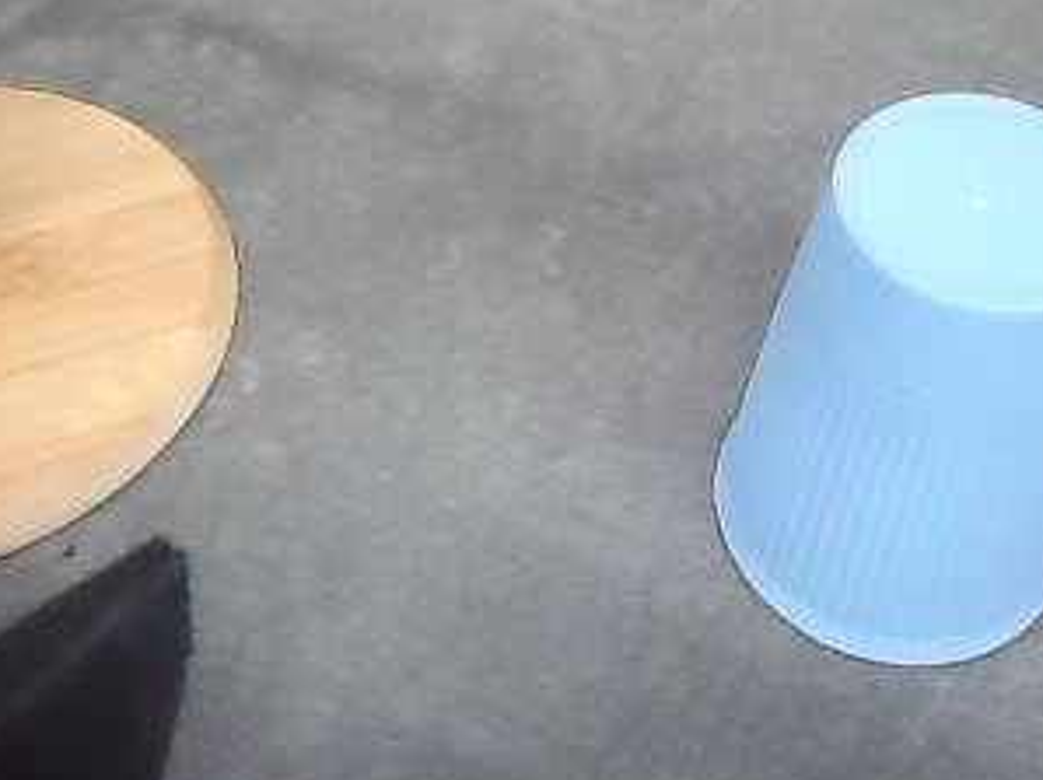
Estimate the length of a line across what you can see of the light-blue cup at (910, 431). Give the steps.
Physical size ≈ 12.5 cm
Opposite edges: (852, 651), (998, 100)
Apparent size = √((998 − 852)² + (651 − 100)²) = 570 px
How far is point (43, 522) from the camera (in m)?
0.358
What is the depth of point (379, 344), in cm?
40.0
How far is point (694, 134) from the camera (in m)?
0.456
